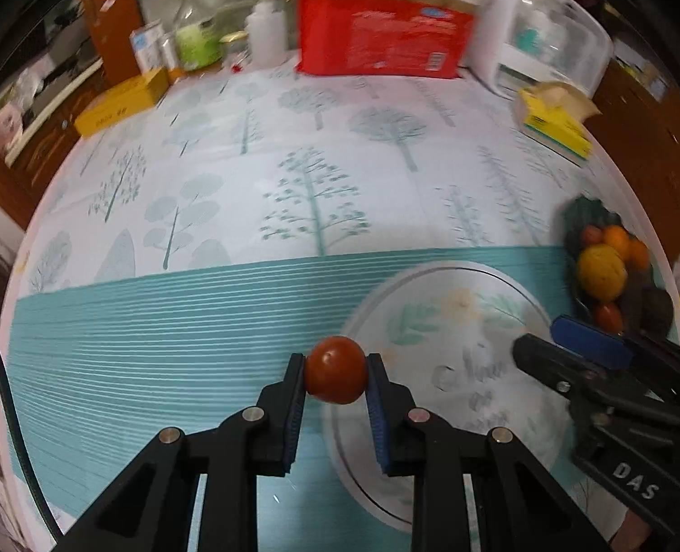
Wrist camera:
I want to know how far the small round red tomato at column 336, row 370 is from the camera. (Unit: cm)
10.0 cm
Work out whether point column 189, row 88 or point column 280, row 343 is the more distant one.
point column 189, row 88
between point column 351, row 398 and point column 486, row 390 which is further from camera
point column 486, row 390
Using depth, how far is point column 245, row 193 from the small round red tomato at column 336, row 370 in cm?
18.3 cm
i need the depth for point column 115, row 196
(Unit: cm)
22.6 cm
Camera distance of point column 408, row 69 in cm?
34.7 cm
Q: distance between point column 486, row 390 and point column 280, row 343 in cm?
14.3 cm
Find out if point column 245, row 193 is farther than 52 cm from the camera
no
